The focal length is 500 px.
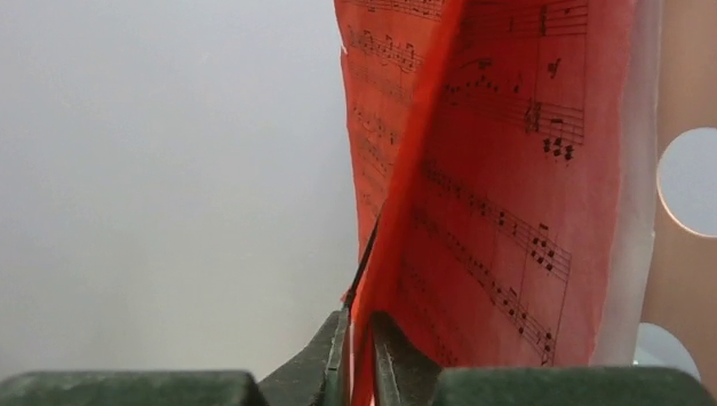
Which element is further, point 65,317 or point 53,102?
point 65,317

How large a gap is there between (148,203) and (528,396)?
2.183 ft

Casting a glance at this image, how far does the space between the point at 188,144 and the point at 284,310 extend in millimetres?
299

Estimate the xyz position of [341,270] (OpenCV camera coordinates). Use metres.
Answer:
(-0.027, 0.106, 0.782)

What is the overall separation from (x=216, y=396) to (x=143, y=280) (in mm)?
706

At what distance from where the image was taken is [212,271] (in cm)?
70.5

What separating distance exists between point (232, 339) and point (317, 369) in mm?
716

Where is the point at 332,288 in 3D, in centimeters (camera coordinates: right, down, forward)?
(-4.1, 13.6, 79.1)

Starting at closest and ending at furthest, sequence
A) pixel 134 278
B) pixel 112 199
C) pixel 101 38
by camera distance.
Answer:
pixel 101 38
pixel 112 199
pixel 134 278

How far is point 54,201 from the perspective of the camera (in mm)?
598

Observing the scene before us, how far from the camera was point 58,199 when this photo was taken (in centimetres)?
59.9

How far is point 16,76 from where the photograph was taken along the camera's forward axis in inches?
21.26

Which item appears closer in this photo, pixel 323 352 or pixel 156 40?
pixel 323 352

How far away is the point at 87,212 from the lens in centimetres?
61.5

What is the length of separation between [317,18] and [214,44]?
130 mm

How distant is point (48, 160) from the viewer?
0.580 m

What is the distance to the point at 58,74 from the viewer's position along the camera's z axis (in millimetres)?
552

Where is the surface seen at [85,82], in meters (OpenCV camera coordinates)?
(-0.309, -0.136, 0.563)

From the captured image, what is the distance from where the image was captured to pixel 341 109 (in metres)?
0.679

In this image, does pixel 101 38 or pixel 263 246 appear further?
pixel 263 246

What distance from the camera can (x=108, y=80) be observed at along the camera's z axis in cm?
57.0

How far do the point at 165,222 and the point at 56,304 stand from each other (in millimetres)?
174

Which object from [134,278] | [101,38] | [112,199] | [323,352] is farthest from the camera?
[134,278]
